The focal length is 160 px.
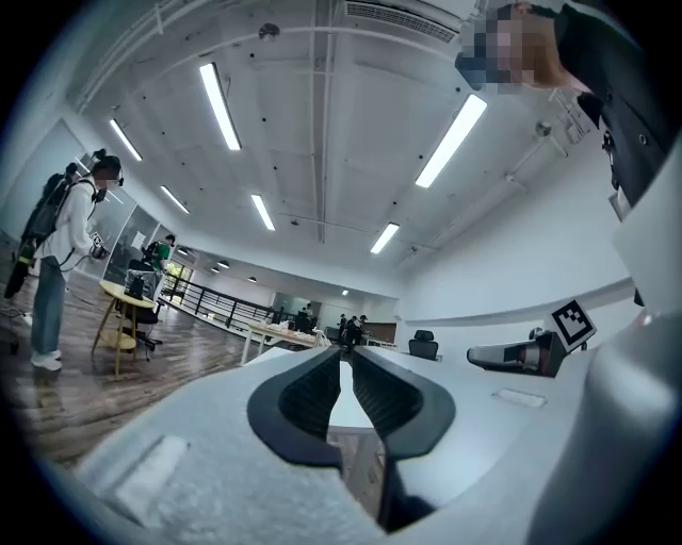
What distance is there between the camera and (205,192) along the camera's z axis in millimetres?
3832

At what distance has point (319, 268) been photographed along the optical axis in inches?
188.59

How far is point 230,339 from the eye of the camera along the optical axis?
3447 millimetres

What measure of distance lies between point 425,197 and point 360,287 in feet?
9.94

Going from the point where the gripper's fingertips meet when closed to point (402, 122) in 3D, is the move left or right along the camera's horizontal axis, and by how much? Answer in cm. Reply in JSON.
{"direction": "right", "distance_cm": 76.6}

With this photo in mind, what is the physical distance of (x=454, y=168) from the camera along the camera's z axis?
1876 mm

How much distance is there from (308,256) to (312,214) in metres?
1.34

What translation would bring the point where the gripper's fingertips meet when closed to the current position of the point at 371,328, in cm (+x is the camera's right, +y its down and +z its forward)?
(111.4, 234.0, 590.4)

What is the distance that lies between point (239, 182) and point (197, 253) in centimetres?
325.4

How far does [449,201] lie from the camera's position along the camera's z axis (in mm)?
2428

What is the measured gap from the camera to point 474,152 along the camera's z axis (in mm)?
1526

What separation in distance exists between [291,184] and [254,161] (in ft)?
3.12

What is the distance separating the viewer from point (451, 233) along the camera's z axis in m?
2.95

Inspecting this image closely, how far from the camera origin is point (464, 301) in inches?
96.53

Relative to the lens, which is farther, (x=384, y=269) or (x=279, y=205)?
(x=384, y=269)

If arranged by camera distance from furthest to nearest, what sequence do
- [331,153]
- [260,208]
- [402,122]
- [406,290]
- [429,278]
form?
[406,290]
[429,278]
[260,208]
[331,153]
[402,122]

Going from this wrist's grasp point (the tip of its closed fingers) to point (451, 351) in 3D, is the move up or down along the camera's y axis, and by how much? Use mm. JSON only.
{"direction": "down", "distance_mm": 1538}

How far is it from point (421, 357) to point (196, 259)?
7056 millimetres

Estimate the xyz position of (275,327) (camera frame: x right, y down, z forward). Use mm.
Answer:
(-993, 886, 2190)

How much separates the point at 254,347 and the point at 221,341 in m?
0.81

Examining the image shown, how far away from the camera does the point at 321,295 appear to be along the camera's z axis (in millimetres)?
5775

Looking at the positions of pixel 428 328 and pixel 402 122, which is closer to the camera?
pixel 402 122

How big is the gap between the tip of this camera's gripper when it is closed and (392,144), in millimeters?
2670

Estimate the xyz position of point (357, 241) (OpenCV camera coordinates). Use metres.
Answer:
(0.426, -0.767, 4.578)

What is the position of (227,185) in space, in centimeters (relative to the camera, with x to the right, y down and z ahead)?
(-311.9, -222.2, 352.5)

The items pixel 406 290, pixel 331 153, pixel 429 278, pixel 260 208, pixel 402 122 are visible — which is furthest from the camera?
pixel 406 290

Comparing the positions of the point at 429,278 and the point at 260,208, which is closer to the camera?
the point at 260,208
